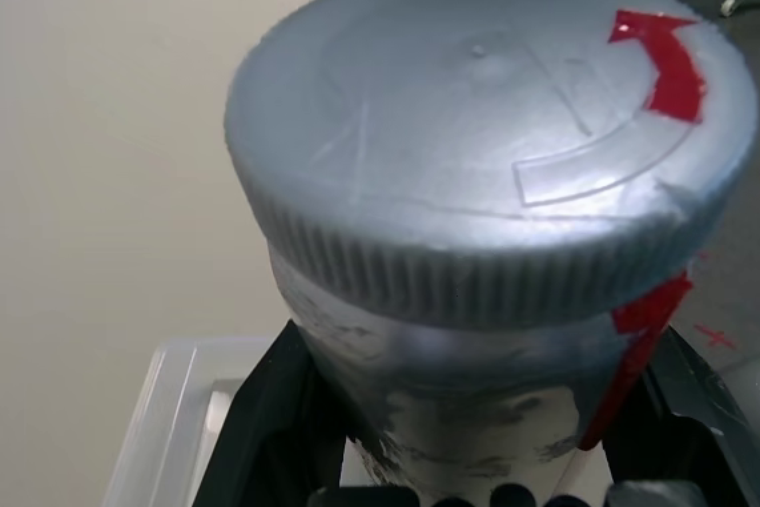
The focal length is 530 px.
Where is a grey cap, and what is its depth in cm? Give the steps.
Pixel: (481, 144)
Edge pixels: (228, 143), (750, 143)
Span in the image = 750 - 228 = 522 px
True span: about 5.8 cm
Distance = focal length * true span / span in the image = 530 * 5.8 / 522 = 5.9 cm
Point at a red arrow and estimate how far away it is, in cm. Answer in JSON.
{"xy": [679, 89], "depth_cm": 6.1}
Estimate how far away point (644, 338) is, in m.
0.071
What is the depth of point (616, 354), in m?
0.069
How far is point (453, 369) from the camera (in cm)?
6.5
